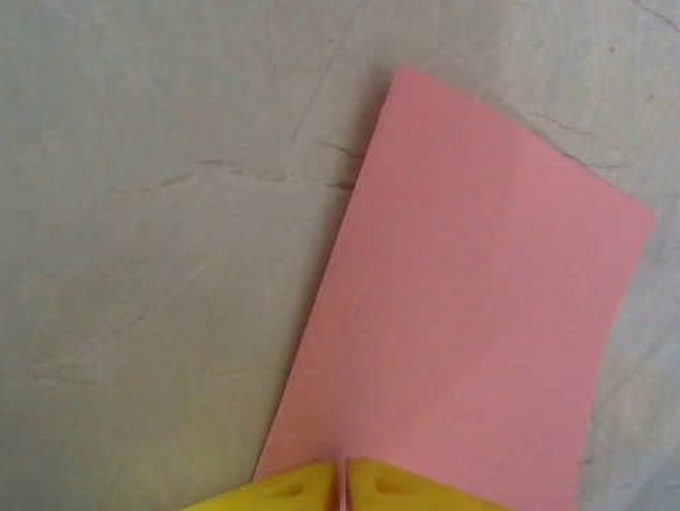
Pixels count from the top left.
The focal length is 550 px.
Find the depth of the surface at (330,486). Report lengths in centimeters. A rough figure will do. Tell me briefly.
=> That's 8 cm.
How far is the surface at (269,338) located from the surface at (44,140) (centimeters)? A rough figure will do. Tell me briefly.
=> My estimate is 4 cm.
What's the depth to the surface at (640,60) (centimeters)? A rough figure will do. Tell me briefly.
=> Depth: 11 cm.
